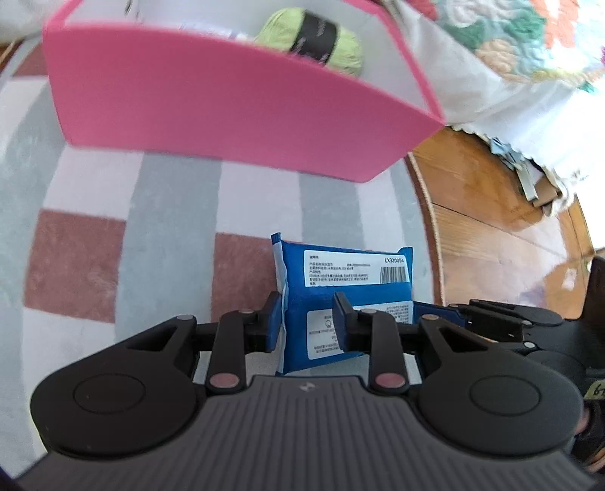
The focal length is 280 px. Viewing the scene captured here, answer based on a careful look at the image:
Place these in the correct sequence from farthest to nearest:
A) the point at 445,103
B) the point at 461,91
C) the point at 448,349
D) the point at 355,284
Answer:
the point at 445,103, the point at 461,91, the point at 355,284, the point at 448,349

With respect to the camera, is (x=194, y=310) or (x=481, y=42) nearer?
(x=194, y=310)

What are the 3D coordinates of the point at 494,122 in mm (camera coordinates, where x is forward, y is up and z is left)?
(462, 232, -394)

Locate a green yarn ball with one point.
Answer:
(313, 34)

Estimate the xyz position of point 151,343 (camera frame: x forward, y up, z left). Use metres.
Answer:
(0.077, -0.036, 0.050)

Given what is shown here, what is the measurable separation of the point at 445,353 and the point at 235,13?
14.33 inches

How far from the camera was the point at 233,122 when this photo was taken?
0.567 ft

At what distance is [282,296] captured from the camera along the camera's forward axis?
0.156m

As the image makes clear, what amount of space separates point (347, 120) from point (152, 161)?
14.6 cm

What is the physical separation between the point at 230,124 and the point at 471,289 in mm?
347

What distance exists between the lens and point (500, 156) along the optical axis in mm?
602

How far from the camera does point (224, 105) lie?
0.157 m

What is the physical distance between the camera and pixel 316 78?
14.5cm

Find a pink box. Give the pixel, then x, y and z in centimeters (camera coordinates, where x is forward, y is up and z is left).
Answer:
(235, 110), at (16.2, 7.8, 4.4)

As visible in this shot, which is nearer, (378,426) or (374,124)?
(378,426)

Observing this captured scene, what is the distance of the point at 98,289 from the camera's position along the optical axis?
13.9cm

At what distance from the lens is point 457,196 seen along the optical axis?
0.391 m

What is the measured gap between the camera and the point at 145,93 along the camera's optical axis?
0.434ft

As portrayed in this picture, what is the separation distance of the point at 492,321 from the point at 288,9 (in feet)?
1.145

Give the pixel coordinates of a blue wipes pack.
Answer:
(351,298)
